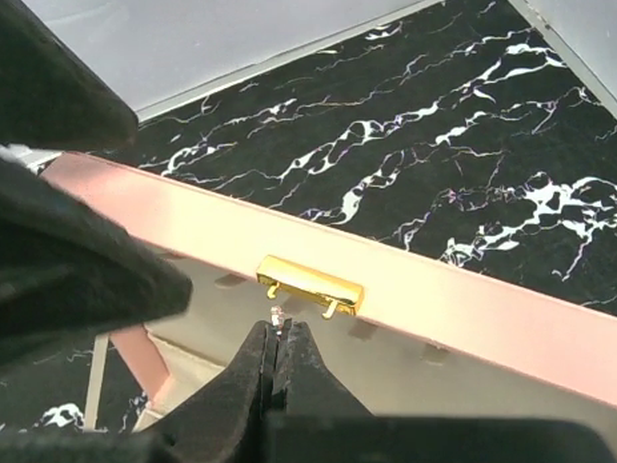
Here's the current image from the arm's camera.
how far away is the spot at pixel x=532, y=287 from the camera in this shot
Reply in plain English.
Somewhere near 41.8 centimetres.
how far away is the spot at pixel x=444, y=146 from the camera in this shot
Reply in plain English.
Somewhere near 49.4 centimetres.
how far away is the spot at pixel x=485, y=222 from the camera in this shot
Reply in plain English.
Somewhere near 45.0 centimetres.
